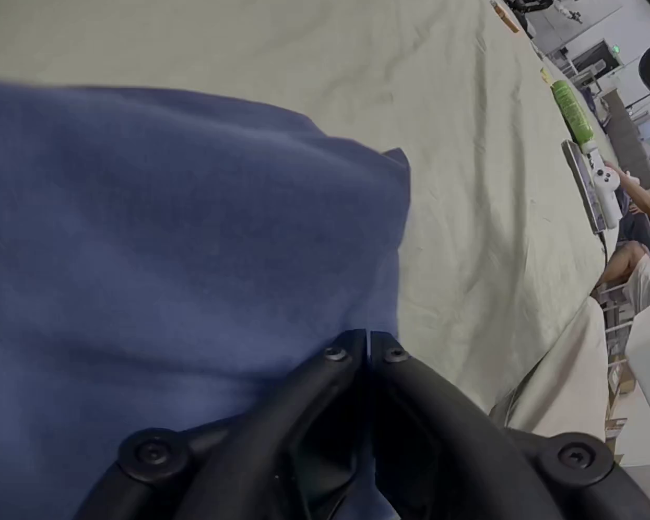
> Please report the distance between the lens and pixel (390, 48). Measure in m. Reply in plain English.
It's about 0.174 metres away.
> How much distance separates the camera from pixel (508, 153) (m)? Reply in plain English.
It's 0.217 metres away.
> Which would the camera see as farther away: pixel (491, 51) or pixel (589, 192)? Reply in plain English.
Pixel (589, 192).
